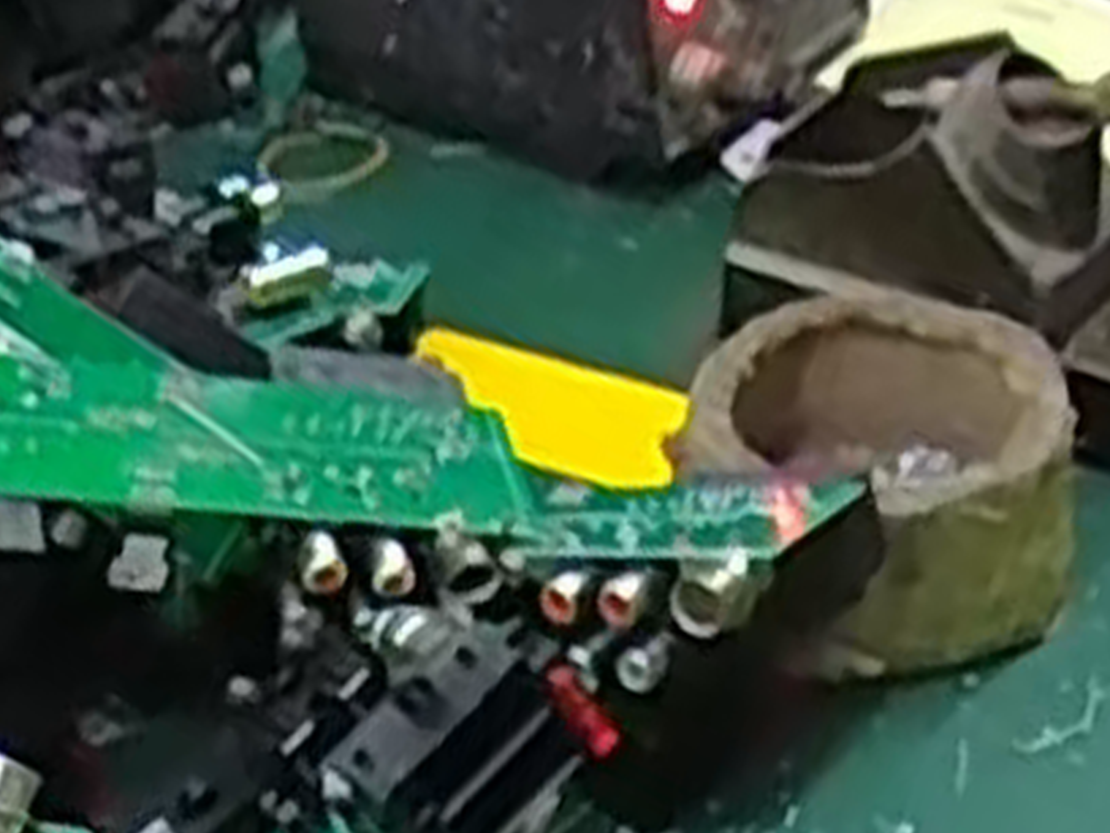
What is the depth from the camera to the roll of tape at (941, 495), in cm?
48.5
